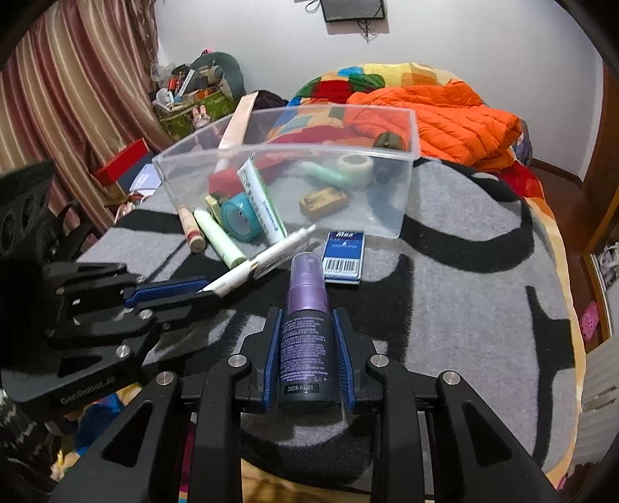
In terms of distance to the camera, which is greater: point column 255, row 55 or point column 476, row 109?
Point column 255, row 55.

How far from the camera would you say point column 300, row 371 is?
Approximately 8.5 centimetres.

Given point column 286, row 287 and point column 329, row 400, return the one farther from the camera.
Point column 286, row 287.

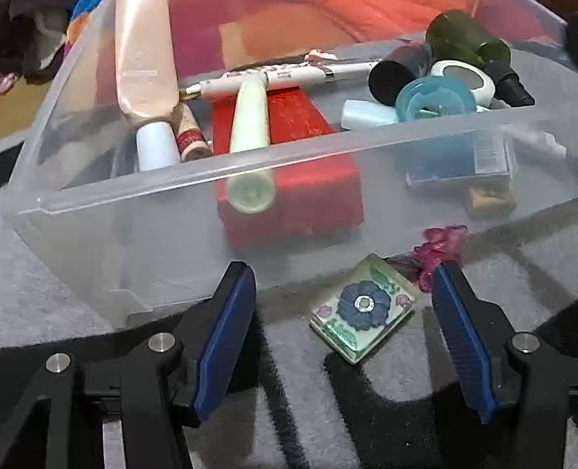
In terms of distance to the camera, which is greater: point column 305, row 118 or point column 261, row 281?
Point column 305, row 118.

How far from the camera would you say point column 371, row 429 is?
Approximately 11.6 centimetres.

Given point column 443, row 275 and point column 519, row 389, return the one farther from the camera.
Point column 443, row 275.

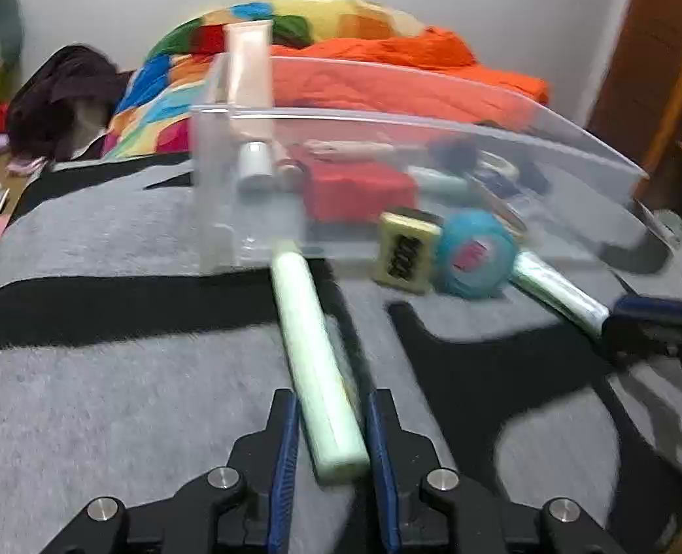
In terms of distance to the camera, which is greater: point column 539, row 50 or point column 401, row 361?
Point column 539, row 50.

How far from the camera would you say point column 325, row 9 is?
Approximately 81.0 centimetres.

Given point column 13, row 123 and point column 44, row 219, return the one farther from the camera.
Point column 13, row 123.

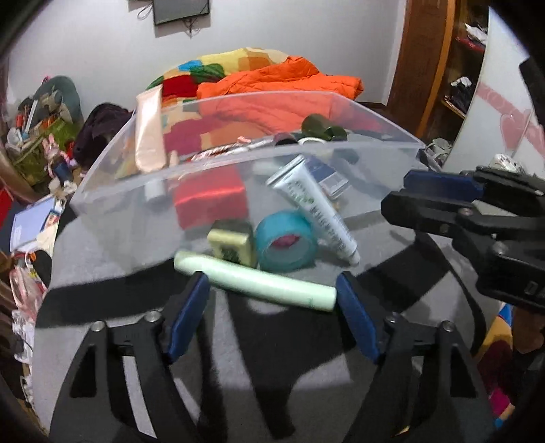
In terms of distance to the camera, which is greater: point column 162, row 216 or point column 160, row 71?
Point column 160, row 71.

How far from the camera would you say point column 184, row 230 is?
Approximately 12.8 centimetres.

Given point column 150, row 266 and point column 138, row 203, return the one farther from the camera.
Point column 150, row 266.

